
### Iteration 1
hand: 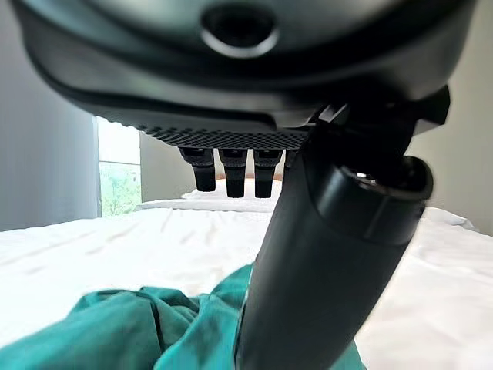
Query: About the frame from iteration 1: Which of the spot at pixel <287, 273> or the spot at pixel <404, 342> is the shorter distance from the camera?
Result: The spot at pixel <287, 273>.

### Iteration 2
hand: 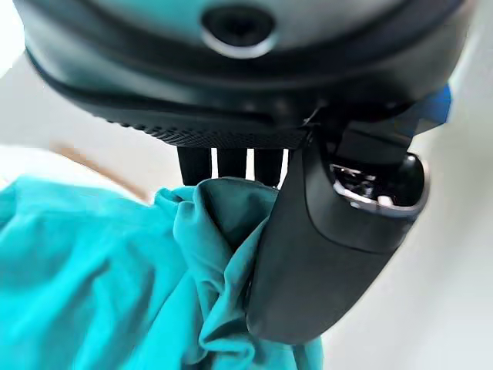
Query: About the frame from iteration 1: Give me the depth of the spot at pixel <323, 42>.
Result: 4.7 cm.
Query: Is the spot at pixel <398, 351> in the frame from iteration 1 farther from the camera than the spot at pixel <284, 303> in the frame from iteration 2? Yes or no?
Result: Yes.
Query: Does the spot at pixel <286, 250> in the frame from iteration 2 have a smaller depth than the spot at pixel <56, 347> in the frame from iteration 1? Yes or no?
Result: Yes.
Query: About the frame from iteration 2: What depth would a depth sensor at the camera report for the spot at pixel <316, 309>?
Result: 7.5 cm.
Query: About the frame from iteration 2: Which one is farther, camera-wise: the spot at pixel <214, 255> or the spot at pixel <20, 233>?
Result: The spot at pixel <20, 233>.
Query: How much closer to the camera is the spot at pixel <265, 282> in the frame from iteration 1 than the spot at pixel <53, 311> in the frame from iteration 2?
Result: 2.4 cm.
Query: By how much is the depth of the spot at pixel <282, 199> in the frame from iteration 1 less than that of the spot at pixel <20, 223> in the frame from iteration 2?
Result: 4.4 cm.
